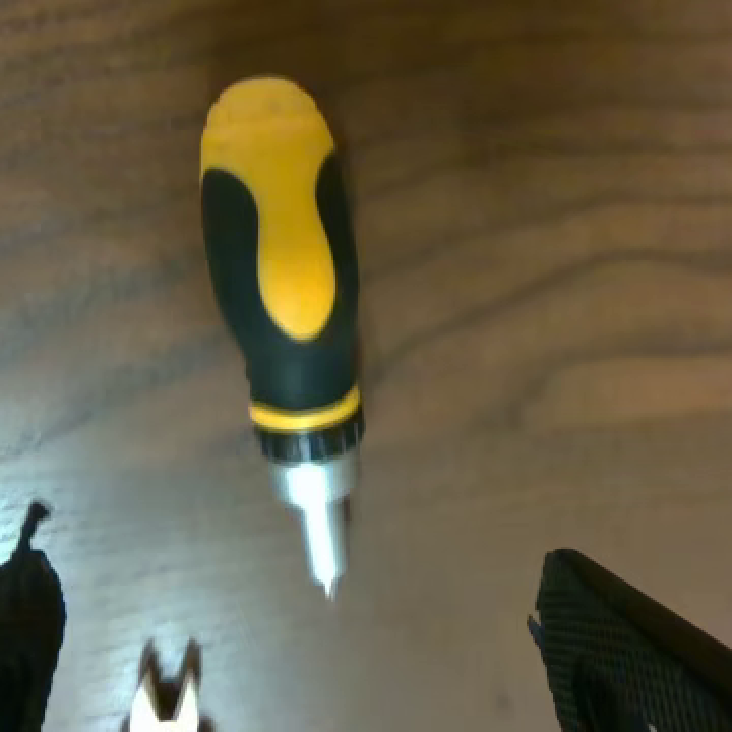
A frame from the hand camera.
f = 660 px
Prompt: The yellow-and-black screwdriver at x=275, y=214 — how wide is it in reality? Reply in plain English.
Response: Roughly 2.3 cm.

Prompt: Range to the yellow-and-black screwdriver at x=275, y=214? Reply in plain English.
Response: Roughly 11.9 cm from the viewpoint.

